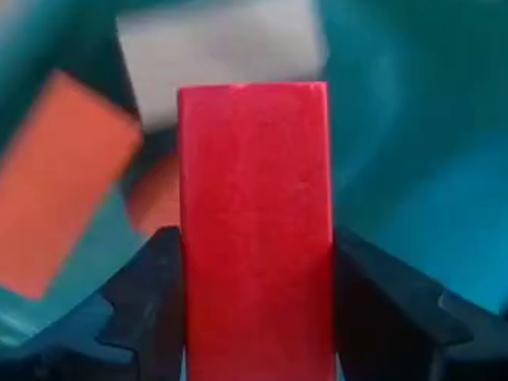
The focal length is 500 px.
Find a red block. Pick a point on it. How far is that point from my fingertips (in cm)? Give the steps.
Where the fingertips would meet: pixel (262, 248), depth ≈ 10.9 cm
Red block: pixel (257, 231), depth ≈ 9.4 cm
Forward = object depth − fingertip depth = 9.4 − 10.9 = -1.5 cm
Right of the fingertips ≈ -0.2 cm
Down from the fingertips ≈ -0.6 cm
Total distance = √(forward² + right² + down²) = √((-1.5)² + (-0.2)² + (-0.6)²) = 1.6 cm
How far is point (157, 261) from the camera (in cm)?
8.7
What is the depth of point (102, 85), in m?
0.172
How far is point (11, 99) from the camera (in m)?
0.165
